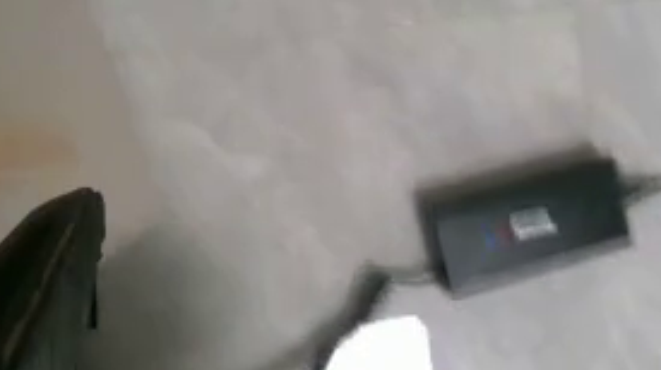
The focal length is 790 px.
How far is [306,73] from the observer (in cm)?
79.4

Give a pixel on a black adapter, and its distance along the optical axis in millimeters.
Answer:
(525, 222), 765 millimeters

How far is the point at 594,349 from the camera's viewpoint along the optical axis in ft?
2.678

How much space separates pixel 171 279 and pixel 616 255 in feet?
1.494

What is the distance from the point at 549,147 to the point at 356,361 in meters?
0.297

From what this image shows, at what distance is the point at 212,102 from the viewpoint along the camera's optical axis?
783 mm

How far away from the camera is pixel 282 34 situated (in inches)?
31.16

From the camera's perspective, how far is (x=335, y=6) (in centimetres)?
79.8

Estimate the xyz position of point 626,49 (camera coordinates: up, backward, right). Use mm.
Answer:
(142, -831, 311)

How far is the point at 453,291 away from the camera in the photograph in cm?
76.0

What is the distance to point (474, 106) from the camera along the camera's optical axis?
81.4cm

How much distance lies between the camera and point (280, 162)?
2.599 feet

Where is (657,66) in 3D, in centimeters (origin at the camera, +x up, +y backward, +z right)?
(12.5, -83.2, 34.5)

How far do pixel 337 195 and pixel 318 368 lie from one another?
179 millimetres

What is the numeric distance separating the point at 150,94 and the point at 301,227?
0.644 ft
